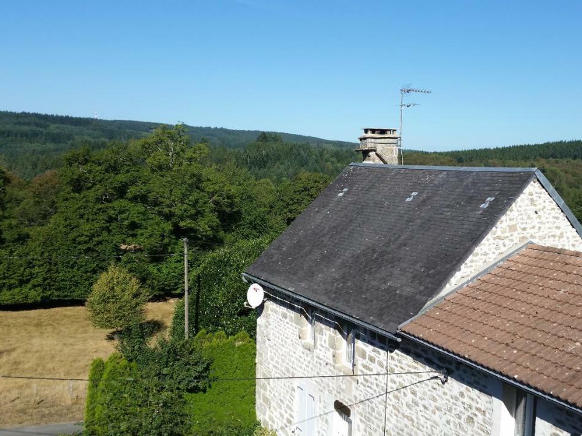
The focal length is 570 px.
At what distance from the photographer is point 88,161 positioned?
37251 millimetres

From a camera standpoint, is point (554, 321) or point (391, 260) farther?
point (391, 260)

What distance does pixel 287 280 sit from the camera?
13.7m

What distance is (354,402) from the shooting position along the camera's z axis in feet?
36.8

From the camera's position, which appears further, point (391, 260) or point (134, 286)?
point (134, 286)

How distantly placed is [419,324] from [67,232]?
103ft

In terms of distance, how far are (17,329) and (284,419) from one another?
25.3m

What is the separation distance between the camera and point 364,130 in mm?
18402

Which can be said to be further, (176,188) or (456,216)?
(176,188)

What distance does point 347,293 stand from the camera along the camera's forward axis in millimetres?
11634

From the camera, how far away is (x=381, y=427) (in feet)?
34.3

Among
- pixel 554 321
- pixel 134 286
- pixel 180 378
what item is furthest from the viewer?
pixel 134 286

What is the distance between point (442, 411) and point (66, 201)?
1293 inches

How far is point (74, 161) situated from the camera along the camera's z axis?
37.2 metres

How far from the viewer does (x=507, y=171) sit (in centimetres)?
1156

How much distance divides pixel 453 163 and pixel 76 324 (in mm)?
54905

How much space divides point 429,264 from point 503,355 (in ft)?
9.78

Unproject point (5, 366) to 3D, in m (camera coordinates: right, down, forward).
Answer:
(-13.02, 6.76, 26.54)

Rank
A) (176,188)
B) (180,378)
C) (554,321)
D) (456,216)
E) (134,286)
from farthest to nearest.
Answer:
(176,188)
(134,286)
(180,378)
(456,216)
(554,321)

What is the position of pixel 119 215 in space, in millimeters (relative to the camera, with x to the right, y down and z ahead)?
(-10679, -170, 35935)

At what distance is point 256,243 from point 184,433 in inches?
513

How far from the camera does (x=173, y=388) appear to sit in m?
14.9

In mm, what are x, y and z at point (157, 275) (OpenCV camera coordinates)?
(-8527, 3720, 36973)
